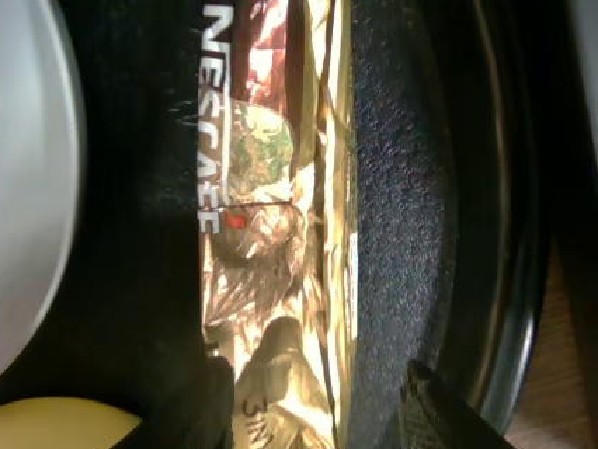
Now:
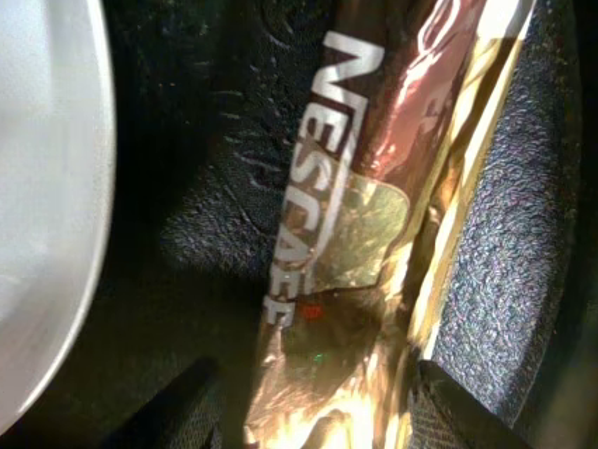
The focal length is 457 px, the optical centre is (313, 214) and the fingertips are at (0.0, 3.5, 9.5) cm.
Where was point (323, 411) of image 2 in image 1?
[270, 318]
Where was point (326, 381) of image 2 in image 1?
[266, 290]
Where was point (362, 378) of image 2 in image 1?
[299, 289]
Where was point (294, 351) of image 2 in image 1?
[227, 254]
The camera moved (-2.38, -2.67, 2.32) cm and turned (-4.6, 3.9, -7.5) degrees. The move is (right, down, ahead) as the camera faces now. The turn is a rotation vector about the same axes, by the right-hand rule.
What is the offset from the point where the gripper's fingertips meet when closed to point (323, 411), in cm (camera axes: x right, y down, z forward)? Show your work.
Same point in image 1: (270, 318)
Lens distortion: small
With the camera's turn undone = (270, 318) rotated by (4.6, -3.9, 7.5) degrees = (228, 272)
Parallax in y = 272 − 411 = -139 px
Pixels from centre = 272 − 214 = 58 px
Depth = (focal length × move down − pixels from centre × move ahead) / parallax = (457 × (-2.67) − 58 × 2.32) / (-139) = (-1220.19 − 134.56) / (-139) = -1354.75 / (-139) = 9.7 cm
Right of the camera = (x − centre x) × depth / focal length = (323 − 313) × 9.7 / 457 = 0.2 cm
Down from the camera = (y − centre y) × depth / focal length = (411 − 214) × 9.7 / 457 = 4.2 cm
From the fingertips = (right, down, depth) − fingertips = (0.2, 4.2, 9.7) − (0.0, 3.5, 9.5) = (0.2, 0.7, 0.2) cm
Between the fingers? yes
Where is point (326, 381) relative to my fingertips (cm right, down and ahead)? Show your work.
Same point in image 1: (266, 290)
Lens distortion: small
With the camera's turn undone = (266, 290) rotated by (4.6, -3.9, 7.5) degrees = (228, 245)
Parallax in y = 245 − 381 = -136 px
Pixels from centre = 245 − 214 = 31 px
Depth = (focal length × move down − pixels from centre × move ahead) / parallax = (457 × (-2.67) − 31 × 2.32) / (-136) = (-1220.19 − 71.92) / (-136) = -1292.11 / (-136) = 9.5 cm
Right of the camera = (x − centre x) × depth / focal length = (326 − 313) × 9.5 / 457 = 0.3 cm
Down from the camera = (y − centre y) × depth / focal length = (381 − 214) × 9.5 / 457 = 3.5 cm
From the fingertips = (right, down, depth) − fingertips = (0.3, 3.5, 9.5) − (0.0, 3.5, 9.5) = (0.3, 0.0, 0.0) cm
Between the fingers? yes
